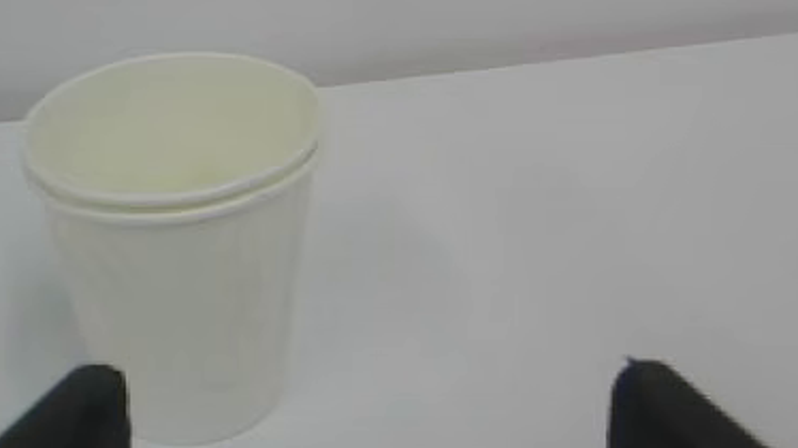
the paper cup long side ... 0.106 metres
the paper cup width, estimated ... 0.060 metres
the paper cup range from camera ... 0.241 metres
